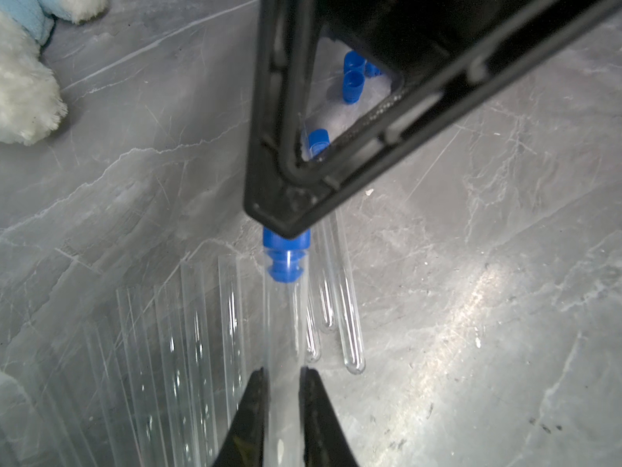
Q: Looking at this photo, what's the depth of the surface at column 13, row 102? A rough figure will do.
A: That's 17 centimetres.
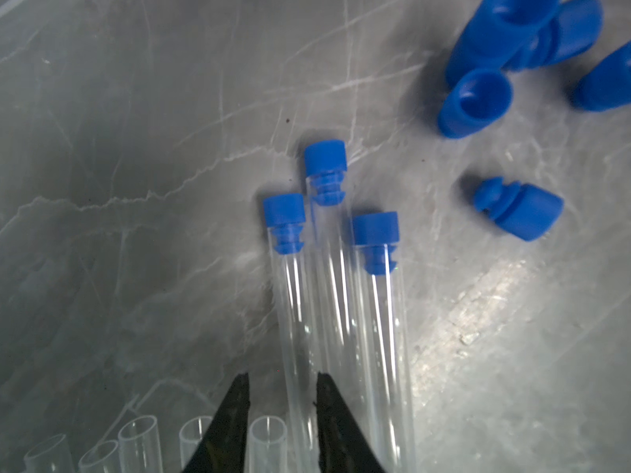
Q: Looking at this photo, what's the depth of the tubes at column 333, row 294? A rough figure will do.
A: That's 11 centimetres.
